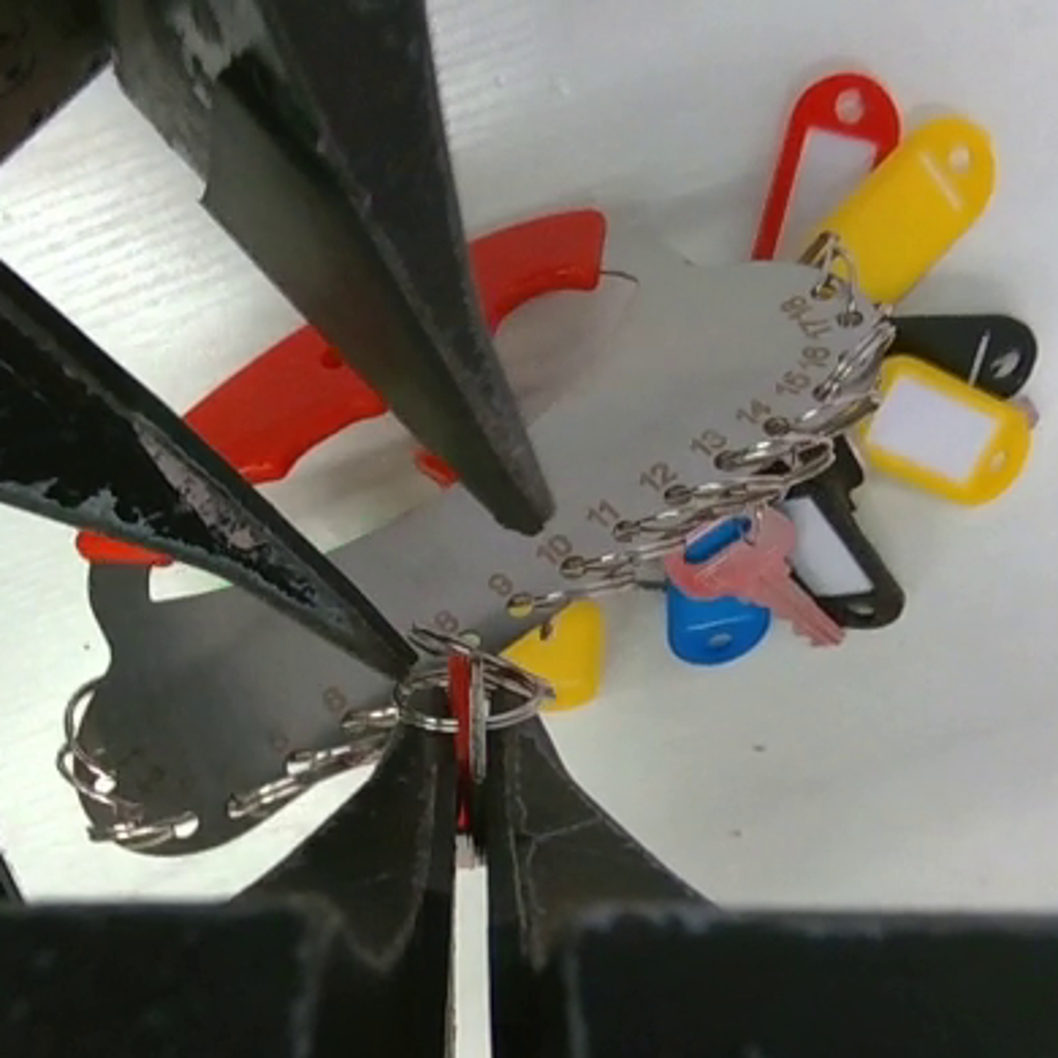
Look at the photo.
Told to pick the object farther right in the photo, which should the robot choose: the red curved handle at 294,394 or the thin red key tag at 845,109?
The thin red key tag.
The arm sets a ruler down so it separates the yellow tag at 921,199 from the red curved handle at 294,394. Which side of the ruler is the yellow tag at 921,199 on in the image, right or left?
Right.
